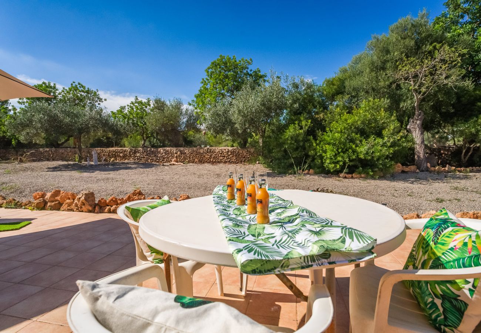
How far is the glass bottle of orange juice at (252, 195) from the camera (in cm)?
124.6
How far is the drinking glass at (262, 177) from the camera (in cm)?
137.5
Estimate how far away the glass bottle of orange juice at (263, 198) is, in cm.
110.8
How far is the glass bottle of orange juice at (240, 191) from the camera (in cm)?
143.2
